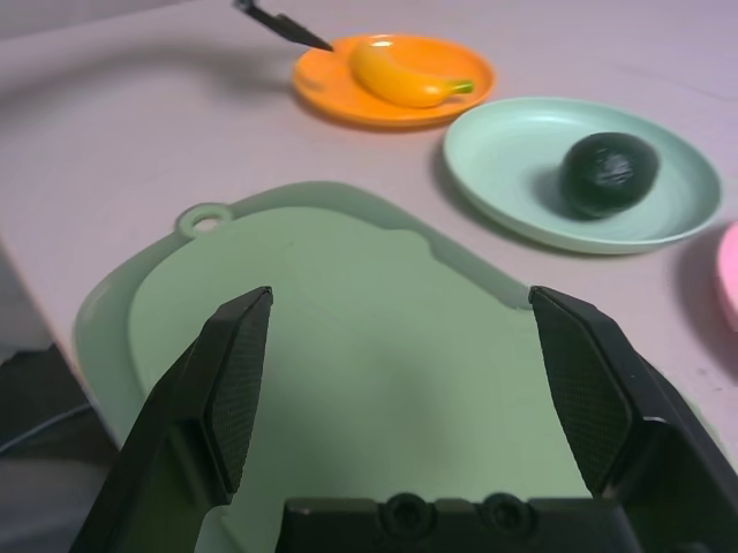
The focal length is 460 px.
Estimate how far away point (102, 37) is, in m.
0.568
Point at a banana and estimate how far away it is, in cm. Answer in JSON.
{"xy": [400, 85], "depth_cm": 41.9}
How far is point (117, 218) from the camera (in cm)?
32.1
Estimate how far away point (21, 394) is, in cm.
115.8
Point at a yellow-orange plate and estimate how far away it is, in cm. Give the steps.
Location: (324, 81)
Edges: (293, 81), (494, 81)
Size in the image = 494 - 293 = 201 px
Physical size ≈ 19.5 cm
Distance = focal length × physical size / size in the image = 460 × 19.5 / 201 = 44.6 cm
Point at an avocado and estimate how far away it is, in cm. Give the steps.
Location: (611, 167)
Edges: (609, 133), (609, 216)
Size in the image = 216 - 133 = 83 px
Physical size ≈ 5.2 cm
Distance = focal length × physical size / size in the image = 460 × 5.2 / 83 = 28.8 cm
